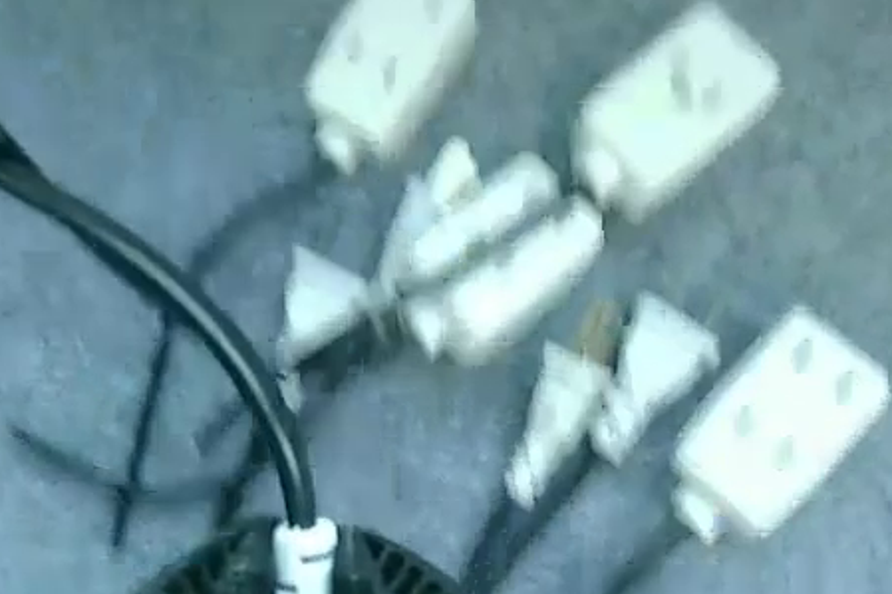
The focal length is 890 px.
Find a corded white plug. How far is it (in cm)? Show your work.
Location: (662, 116)
Endpoints: (586, 185), (750, 38)
Size in the image = √((750 − 586)² + (185 − 38)²) = 220 px
True size ≈ 5.7 cm
Depth = focal length × true size ÷ size in the image = 890 × 5.7 ÷ 220 = 23.1 cm
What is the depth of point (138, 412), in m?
0.270
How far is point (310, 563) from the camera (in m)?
0.123
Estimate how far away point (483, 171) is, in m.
0.263
